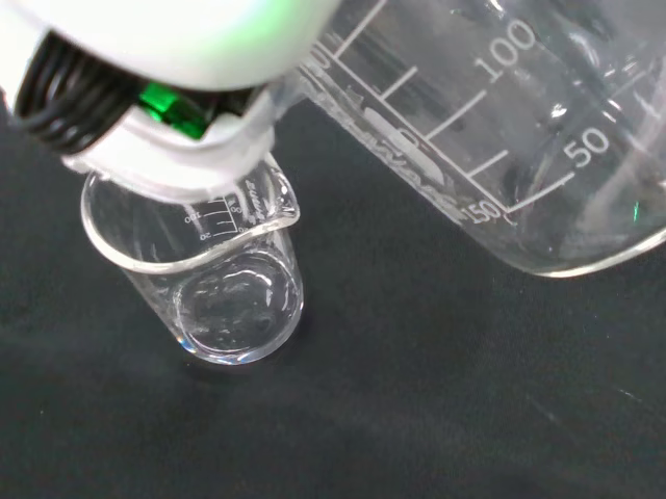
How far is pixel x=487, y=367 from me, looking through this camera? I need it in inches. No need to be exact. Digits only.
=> 11
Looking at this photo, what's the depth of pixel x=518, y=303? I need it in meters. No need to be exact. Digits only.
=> 0.29
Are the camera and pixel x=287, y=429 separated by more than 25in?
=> No.
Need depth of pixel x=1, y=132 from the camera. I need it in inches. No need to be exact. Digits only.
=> 15
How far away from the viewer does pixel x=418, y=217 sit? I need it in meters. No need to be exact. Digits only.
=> 0.32
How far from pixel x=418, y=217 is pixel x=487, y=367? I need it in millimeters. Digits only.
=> 84
